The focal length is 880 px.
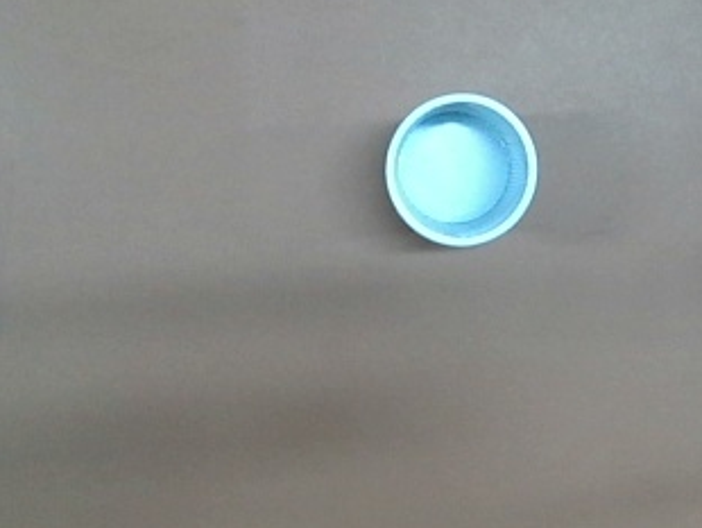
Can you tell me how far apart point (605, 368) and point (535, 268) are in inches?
3.52

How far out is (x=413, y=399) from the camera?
0.635m

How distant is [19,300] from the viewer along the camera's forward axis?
0.656m

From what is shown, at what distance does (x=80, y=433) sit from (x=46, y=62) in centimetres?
26.7

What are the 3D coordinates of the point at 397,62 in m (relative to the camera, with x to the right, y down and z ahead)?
(0.033, -0.139, 0.607)

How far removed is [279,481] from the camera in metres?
0.654

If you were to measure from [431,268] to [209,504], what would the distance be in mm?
242

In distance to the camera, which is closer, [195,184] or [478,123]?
[478,123]

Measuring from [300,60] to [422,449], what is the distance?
0.955ft

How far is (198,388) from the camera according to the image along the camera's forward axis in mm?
651

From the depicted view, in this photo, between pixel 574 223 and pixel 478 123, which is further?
pixel 574 223

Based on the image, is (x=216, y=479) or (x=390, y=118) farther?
(x=216, y=479)

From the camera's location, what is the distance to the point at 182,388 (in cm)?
65.2

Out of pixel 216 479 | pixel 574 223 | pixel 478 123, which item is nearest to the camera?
pixel 478 123

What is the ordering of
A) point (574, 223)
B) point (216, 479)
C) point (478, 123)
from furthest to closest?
point (216, 479) → point (574, 223) → point (478, 123)

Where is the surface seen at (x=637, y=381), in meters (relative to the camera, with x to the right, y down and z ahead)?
(0.208, 0.085, 0.617)

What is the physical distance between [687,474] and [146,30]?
1.639 feet

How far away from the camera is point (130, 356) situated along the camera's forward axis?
0.653 metres

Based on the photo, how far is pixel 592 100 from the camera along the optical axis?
1.955 ft

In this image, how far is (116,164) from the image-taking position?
636 mm

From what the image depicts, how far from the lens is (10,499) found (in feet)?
2.221

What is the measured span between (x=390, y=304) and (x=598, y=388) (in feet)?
0.534

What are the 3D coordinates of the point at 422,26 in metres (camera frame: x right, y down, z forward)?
(0.050, -0.163, 0.602)
